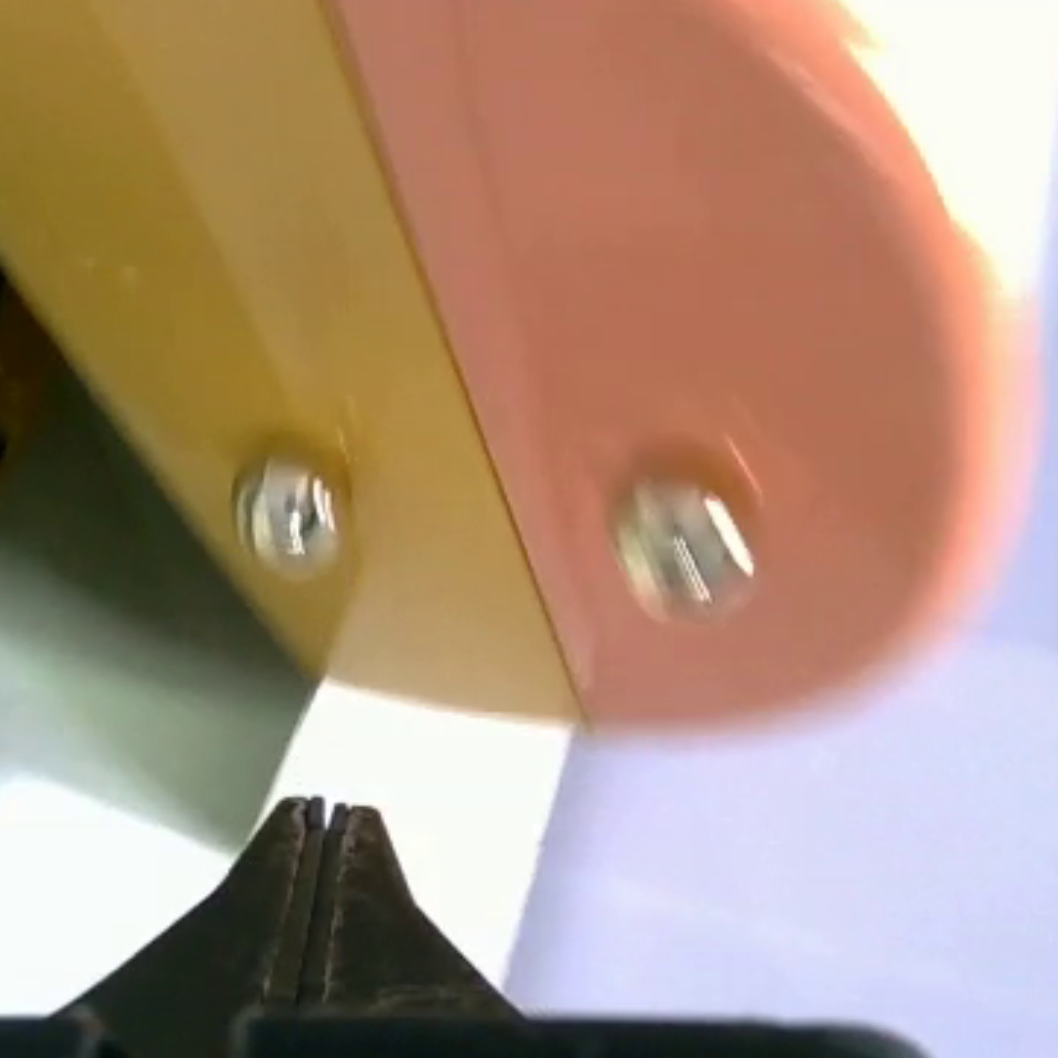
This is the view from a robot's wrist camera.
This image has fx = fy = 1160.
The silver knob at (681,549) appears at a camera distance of 0.19m.
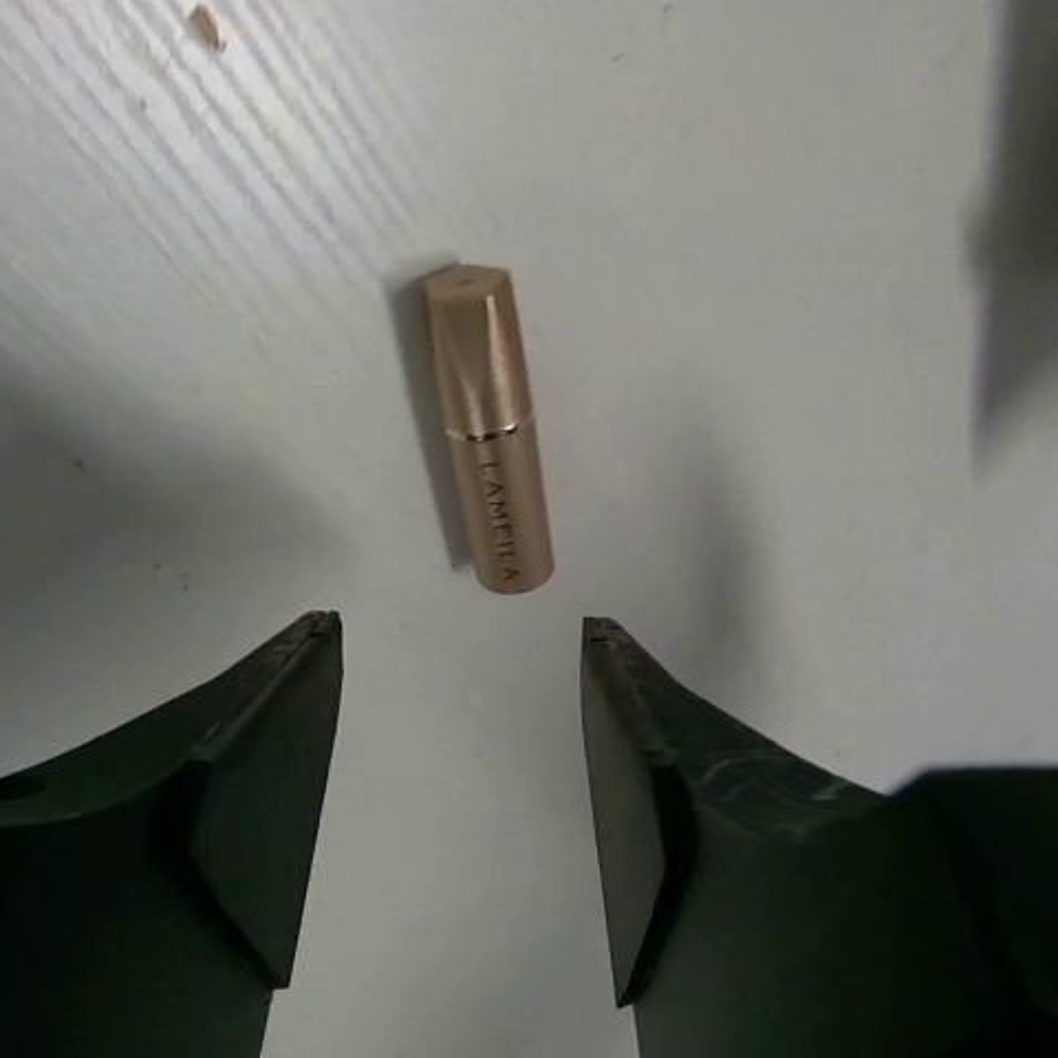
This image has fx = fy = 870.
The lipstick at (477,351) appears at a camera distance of 0.18m.
